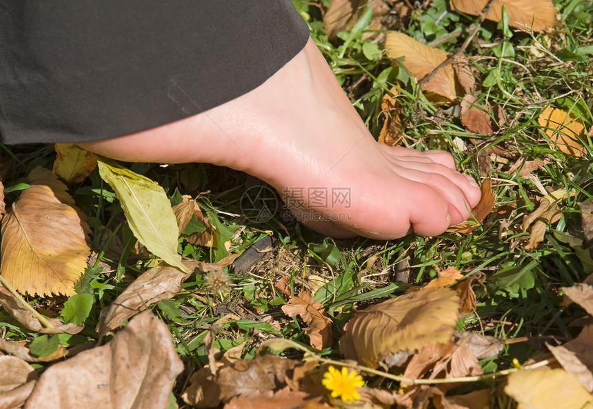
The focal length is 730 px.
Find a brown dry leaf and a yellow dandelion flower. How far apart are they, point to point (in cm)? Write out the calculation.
Brown dry leaf: at (400, 325), depth: about 38.7 cm
Yellow dandelion flower: at (343, 383), depth: about 36.8 cm
Offset across the image: about 4.1 cm
Depth offset = 38.7 - 36.8 = 1.9 cm
Distance = sqrt(offset across the image^2 + depth offset^2) = sqrt(4.1^2 + 1.9^2) = 4.5 cm
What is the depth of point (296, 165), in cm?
44.8
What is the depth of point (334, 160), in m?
0.455
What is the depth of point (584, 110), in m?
0.503
